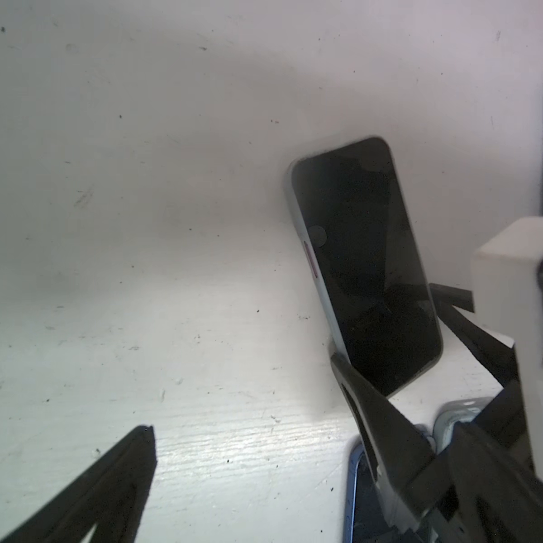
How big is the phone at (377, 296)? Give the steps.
Real span: about 14.7 cm
Opposite edges: (331, 150), (405, 384)
Apparent span = sqrt((405 - 331)^2 + (384 - 150)^2) = 245 px
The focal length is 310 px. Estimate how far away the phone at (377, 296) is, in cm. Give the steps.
Distance = focal length * real span / apparent span = 310 * 14.7 / 245 = 18.6 cm
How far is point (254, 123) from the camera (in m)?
0.168
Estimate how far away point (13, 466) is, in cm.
13.3
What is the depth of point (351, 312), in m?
0.184
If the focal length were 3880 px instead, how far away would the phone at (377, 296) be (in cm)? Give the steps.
Distance = focal length * real span / apparent span = 3880 * 14.7 / 245 = 232.8 cm
